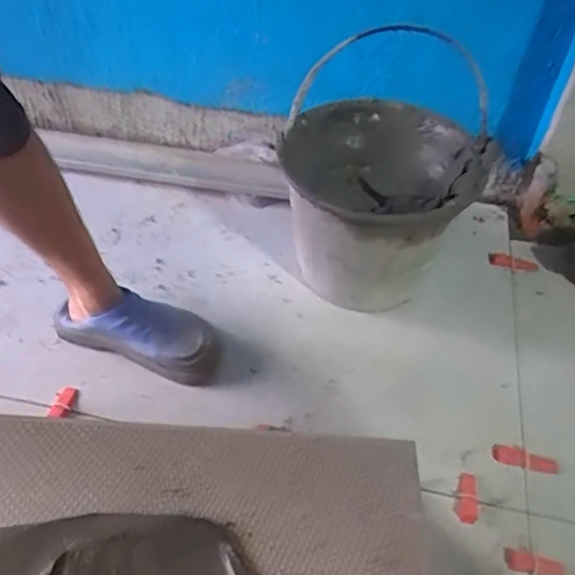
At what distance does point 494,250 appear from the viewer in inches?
43.44

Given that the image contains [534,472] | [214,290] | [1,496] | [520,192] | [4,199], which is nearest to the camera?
[1,496]

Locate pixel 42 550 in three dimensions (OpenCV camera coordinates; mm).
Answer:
(-195, 209, 466)

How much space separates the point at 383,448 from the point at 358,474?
37 millimetres

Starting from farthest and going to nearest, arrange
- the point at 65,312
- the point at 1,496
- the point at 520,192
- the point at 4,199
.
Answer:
the point at 520,192 → the point at 65,312 → the point at 4,199 → the point at 1,496

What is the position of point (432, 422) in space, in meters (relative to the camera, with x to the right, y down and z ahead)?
(0.216, 0.201, 0.871)

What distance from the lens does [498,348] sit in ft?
3.204

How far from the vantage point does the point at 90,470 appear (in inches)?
20.70

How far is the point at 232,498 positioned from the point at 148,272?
60.1 centimetres

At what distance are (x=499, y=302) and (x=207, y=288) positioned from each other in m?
0.514

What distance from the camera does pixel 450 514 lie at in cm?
77.5

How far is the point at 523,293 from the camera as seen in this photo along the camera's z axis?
3.402 feet

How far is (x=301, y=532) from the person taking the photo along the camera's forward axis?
498 mm

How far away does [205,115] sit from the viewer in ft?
4.000

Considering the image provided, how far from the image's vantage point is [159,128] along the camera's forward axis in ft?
4.125

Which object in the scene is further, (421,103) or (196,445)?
(421,103)

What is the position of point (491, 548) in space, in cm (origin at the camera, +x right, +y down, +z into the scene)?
(26.2, 33.5, 75.0)

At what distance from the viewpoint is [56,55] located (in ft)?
3.836

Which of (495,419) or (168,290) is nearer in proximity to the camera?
(495,419)

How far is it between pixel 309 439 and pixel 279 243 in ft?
1.983

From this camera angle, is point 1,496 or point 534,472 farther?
point 534,472

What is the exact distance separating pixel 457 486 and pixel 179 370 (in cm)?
42.7

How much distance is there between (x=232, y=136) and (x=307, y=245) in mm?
399
